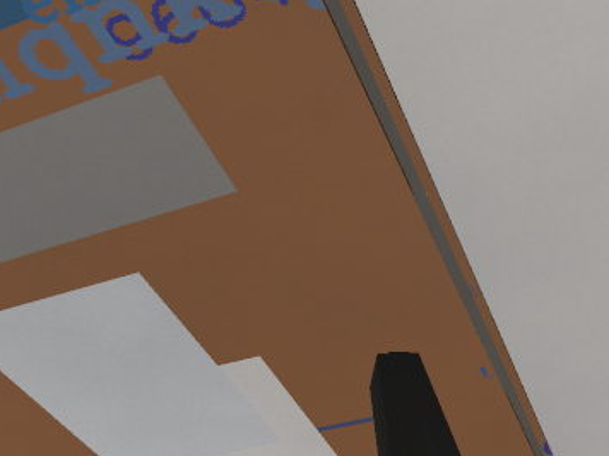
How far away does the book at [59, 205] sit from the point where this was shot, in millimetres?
The camera is 115 millimetres from the book at [59, 205].
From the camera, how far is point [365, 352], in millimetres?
Looks like 141 millimetres.
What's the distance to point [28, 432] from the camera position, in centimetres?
Maybe 15.8 centimetres.
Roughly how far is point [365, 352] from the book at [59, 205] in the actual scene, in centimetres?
Approximately 5.2 centimetres.
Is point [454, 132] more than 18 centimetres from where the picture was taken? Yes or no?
no
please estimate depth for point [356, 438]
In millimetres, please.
Estimated at 160 millimetres.
